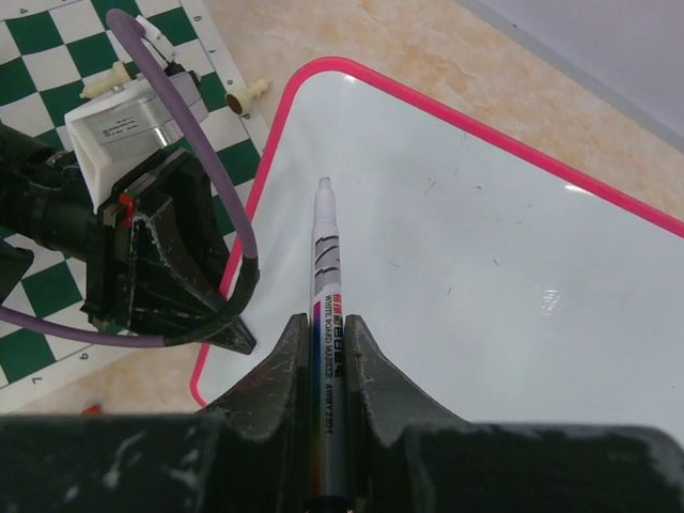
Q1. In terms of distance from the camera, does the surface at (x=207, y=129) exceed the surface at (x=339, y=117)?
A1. Yes

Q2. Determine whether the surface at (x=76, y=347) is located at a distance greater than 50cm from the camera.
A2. No

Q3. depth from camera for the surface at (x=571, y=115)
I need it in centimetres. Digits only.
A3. 48.8

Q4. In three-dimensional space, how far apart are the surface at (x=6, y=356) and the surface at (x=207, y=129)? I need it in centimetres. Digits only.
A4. 24.9

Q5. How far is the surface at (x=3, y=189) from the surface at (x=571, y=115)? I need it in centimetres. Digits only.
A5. 50.3

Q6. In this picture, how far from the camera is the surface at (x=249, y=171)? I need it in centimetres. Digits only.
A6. 42.3

